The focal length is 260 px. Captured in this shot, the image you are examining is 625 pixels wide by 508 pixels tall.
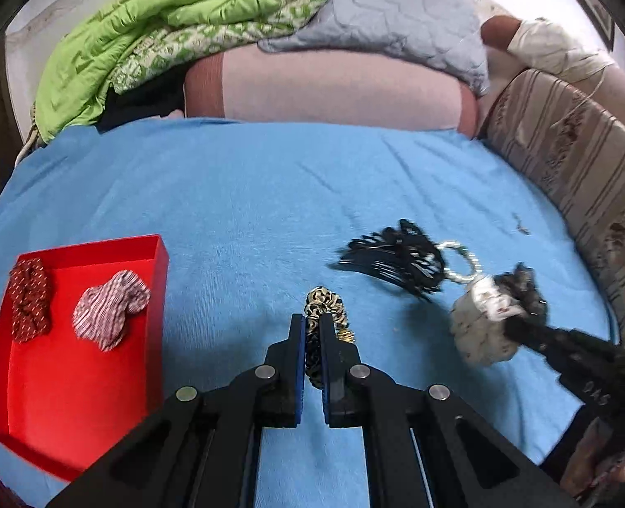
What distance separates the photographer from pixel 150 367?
145 mm

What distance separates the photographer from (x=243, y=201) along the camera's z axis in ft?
1.009

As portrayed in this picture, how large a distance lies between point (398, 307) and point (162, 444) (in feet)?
0.752

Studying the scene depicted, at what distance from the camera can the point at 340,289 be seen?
244 mm

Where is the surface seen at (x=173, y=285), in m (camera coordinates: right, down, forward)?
(-0.136, 0.031, 0.222)

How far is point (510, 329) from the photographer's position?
0.137 m

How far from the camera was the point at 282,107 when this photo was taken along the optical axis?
1.624ft

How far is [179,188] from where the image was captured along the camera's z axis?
0.311 meters

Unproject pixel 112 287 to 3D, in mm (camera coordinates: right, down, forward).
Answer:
(-146, 24, 143)

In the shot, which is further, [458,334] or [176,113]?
[176,113]

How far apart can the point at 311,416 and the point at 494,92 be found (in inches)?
35.72

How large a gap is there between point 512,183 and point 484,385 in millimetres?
525

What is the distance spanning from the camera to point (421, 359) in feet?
0.666

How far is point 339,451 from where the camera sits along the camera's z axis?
14.8cm

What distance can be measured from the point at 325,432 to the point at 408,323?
0.417ft

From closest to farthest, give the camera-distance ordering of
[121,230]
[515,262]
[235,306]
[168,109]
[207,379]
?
[207,379] < [235,306] < [121,230] < [515,262] < [168,109]

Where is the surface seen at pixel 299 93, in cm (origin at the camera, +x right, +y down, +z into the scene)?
(-2.8, -35.2, 48.0)

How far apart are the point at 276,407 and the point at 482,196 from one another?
19.48 inches

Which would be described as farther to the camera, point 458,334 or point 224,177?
point 224,177

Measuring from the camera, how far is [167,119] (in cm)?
44.1

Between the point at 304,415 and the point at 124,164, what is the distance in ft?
1.504

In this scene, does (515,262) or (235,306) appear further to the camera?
(515,262)

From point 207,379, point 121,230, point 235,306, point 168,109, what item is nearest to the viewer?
point 207,379
